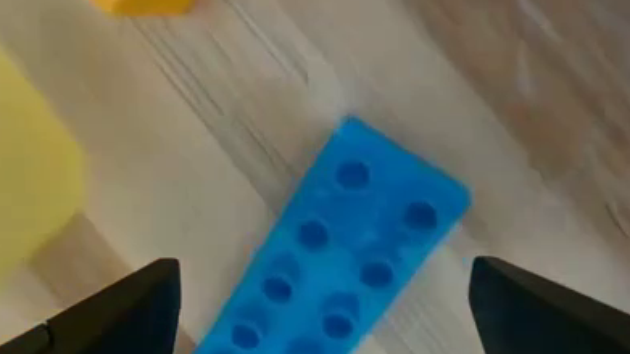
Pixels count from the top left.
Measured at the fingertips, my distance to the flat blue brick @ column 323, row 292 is 9 millimeters.
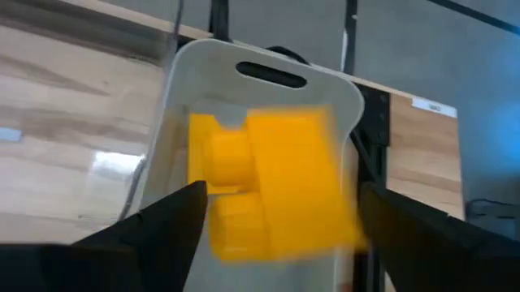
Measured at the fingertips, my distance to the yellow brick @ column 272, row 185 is 14 millimeters.
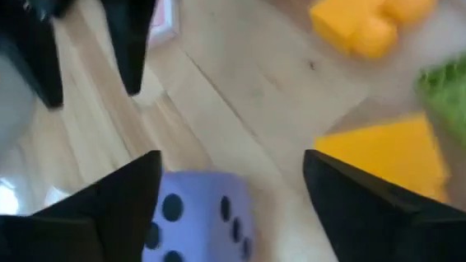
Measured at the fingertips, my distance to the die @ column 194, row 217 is 64 millimeters.
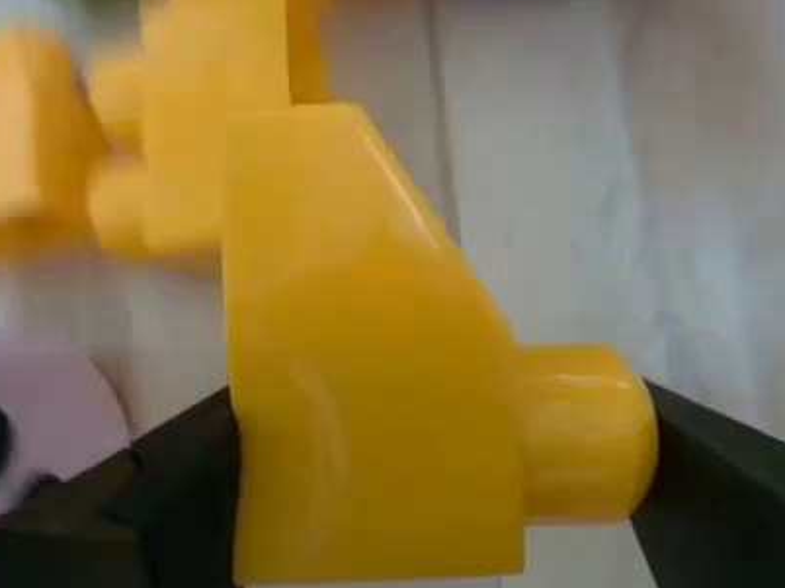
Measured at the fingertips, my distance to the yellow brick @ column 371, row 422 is 30 millimeters.
